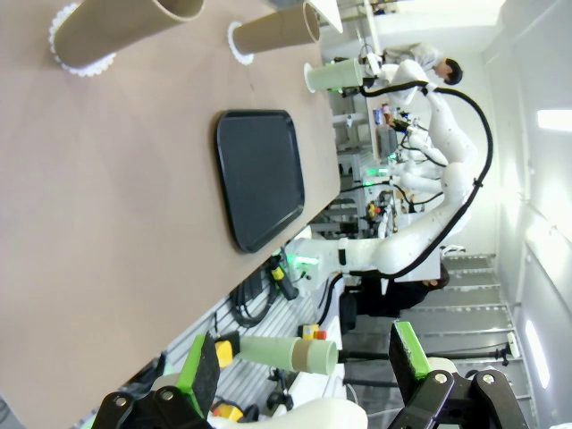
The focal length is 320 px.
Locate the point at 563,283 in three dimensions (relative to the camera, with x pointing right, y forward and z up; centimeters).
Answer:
(285.1, 241.1, -65.0)

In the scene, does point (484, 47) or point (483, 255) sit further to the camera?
point (483, 255)

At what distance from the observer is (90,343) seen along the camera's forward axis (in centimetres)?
29.8

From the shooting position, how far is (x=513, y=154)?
3.750 metres

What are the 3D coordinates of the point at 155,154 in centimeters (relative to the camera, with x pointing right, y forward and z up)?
(-17.3, 40.6, 8.8)

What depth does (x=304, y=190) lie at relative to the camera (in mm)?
843

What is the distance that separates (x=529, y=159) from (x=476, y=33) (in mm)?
1819

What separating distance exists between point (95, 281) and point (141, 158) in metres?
0.164

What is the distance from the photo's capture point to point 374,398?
2.812m

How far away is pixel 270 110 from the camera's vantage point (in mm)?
681

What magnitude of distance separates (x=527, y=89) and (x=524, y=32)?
71.5cm

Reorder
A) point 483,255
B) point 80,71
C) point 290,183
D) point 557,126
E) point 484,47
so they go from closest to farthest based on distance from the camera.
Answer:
point 80,71 → point 290,183 → point 557,126 → point 484,47 → point 483,255

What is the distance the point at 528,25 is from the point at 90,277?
4.269 metres

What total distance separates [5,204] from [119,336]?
0.659 feet

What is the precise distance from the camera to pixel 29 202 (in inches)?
9.67

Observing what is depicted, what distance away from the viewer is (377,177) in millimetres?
2560

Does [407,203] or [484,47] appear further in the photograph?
[484,47]

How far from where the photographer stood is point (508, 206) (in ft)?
13.471

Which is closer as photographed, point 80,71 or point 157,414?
point 157,414

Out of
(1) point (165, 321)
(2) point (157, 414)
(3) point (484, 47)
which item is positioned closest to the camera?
(2) point (157, 414)

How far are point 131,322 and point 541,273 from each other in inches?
164.36

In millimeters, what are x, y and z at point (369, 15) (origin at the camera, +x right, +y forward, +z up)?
(935, 3037, 2267)

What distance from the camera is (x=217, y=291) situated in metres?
0.518
